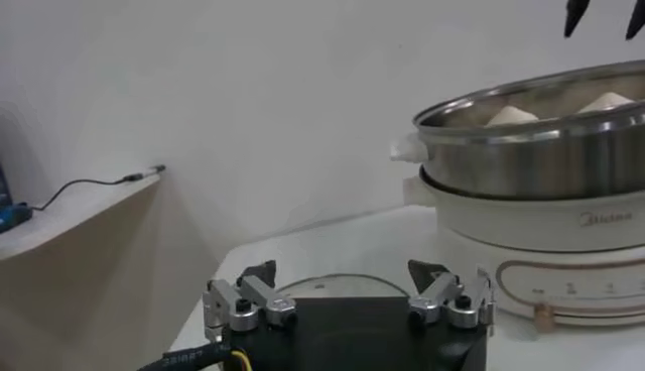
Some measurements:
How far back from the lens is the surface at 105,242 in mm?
About 799 millimeters.

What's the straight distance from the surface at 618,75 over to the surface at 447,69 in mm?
About 283 millimeters.

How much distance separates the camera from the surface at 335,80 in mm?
About 673 millimeters.

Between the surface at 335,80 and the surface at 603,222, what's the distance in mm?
About 513 millimeters.

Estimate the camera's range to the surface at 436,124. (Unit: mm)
About 477 millimeters.

